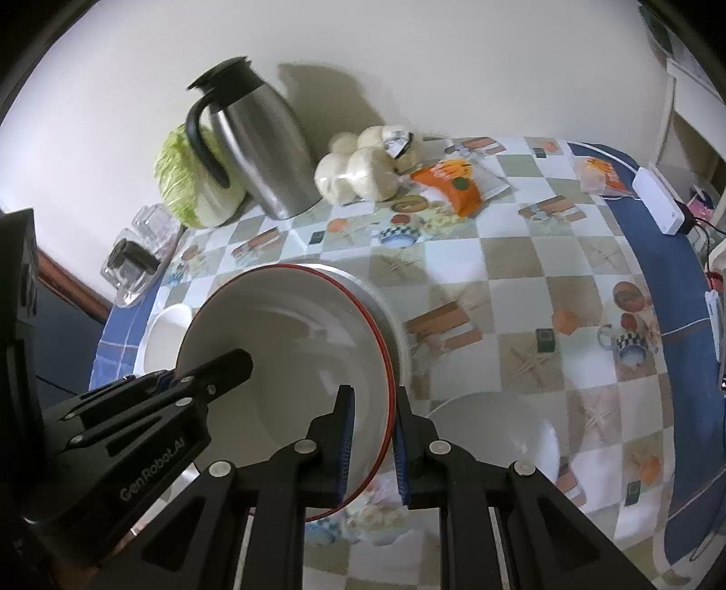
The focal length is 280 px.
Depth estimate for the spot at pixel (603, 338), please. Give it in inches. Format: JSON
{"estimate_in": 8.3}

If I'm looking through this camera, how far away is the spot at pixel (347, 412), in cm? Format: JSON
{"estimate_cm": 9.6}

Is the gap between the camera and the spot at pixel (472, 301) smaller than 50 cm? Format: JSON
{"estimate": true}

